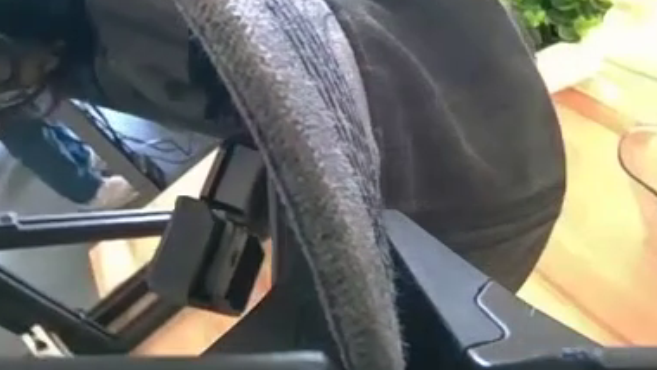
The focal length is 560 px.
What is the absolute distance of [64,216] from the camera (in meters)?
0.544

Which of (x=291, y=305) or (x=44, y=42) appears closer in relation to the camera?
(x=291, y=305)

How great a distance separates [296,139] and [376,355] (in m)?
0.026

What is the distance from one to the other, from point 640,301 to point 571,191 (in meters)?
0.116

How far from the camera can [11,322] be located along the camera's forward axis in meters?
0.528

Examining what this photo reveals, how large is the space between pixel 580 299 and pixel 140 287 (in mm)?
476

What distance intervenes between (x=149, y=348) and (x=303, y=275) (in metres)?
0.607

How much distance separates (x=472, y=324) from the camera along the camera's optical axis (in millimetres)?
66

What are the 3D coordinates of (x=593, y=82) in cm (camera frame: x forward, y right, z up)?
(57.0, 27.1, 10.5)

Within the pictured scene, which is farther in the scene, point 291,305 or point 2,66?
point 2,66

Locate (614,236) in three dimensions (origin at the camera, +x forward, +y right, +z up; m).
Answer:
(0.467, 0.235, -0.041)

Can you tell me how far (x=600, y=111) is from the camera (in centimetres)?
54.6

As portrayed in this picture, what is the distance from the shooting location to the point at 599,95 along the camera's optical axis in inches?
21.96

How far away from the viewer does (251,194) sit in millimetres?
213

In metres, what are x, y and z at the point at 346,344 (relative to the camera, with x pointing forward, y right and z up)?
(0.063, 0.002, -0.017)

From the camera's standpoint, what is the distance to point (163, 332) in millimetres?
634

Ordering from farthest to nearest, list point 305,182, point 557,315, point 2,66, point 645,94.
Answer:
point 645,94, point 557,315, point 2,66, point 305,182

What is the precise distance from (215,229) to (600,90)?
1.579ft

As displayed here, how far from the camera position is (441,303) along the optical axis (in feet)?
0.233

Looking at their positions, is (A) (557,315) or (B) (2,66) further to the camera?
(A) (557,315)

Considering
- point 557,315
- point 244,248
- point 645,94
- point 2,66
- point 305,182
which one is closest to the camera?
point 305,182

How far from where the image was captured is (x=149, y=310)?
64.6 centimetres
